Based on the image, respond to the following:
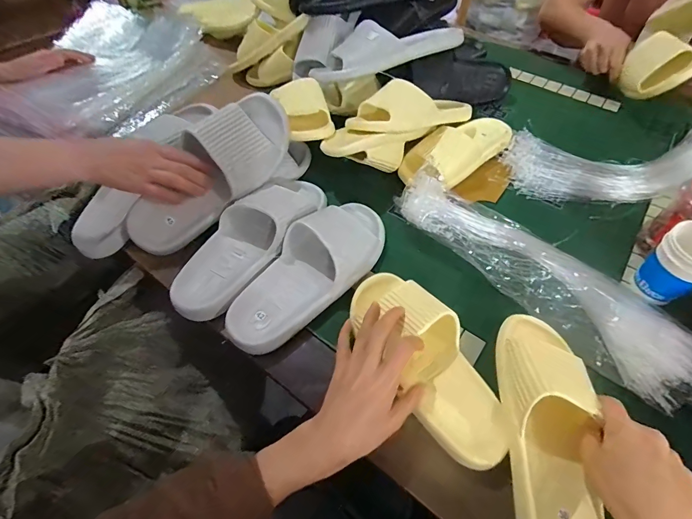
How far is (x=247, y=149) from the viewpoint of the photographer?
1.765 ft

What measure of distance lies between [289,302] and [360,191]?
0.874 ft

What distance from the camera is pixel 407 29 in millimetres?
789

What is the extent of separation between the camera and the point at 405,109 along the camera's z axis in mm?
587

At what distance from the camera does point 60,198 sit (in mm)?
649

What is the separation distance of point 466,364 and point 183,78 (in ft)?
2.92

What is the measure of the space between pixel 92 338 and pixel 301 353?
0.27 meters

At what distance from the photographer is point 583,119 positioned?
2.247ft

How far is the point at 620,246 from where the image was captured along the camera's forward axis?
21.52 inches

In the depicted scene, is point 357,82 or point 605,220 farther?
point 357,82

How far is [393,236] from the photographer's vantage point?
21.59 inches

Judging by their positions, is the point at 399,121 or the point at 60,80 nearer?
the point at 399,121

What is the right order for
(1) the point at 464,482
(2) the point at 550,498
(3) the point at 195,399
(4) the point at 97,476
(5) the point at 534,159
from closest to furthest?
(2) the point at 550,498
(1) the point at 464,482
(4) the point at 97,476
(3) the point at 195,399
(5) the point at 534,159

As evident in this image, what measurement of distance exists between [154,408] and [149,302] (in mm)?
153

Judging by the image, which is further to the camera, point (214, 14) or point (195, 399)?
point (214, 14)

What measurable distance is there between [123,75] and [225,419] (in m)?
0.76

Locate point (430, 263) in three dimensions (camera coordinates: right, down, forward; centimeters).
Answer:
(12.2, 0.6, 52.5)

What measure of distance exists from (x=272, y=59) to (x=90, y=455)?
798 mm

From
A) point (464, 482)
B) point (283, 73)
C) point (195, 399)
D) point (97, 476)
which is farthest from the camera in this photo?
point (283, 73)

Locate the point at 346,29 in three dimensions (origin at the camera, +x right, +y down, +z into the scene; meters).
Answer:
(0.000, -0.474, 0.746)

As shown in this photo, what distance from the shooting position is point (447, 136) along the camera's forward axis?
0.61 m

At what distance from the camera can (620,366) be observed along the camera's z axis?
417mm

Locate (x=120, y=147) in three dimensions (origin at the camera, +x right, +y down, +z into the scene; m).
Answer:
(-0.437, -0.217, 0.703)
